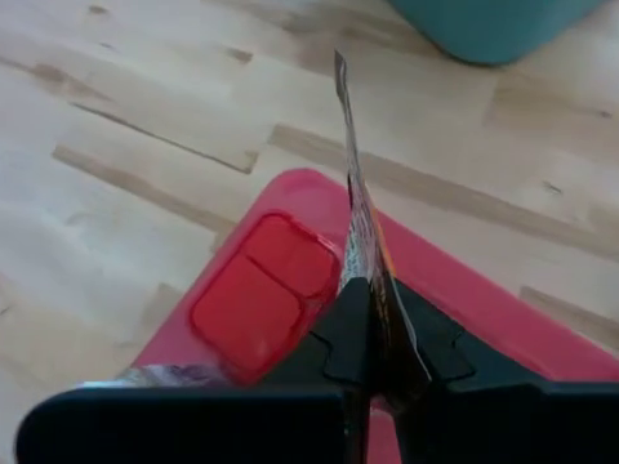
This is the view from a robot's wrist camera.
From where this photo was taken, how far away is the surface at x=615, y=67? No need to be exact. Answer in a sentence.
Its depth is about 25 centimetres.

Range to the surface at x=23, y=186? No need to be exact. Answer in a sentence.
It's roughly 33 centimetres from the lens.

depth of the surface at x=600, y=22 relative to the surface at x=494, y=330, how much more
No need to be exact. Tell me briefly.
Estimated 8 centimetres.

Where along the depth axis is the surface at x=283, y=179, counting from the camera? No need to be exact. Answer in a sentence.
The depth is 20 centimetres.

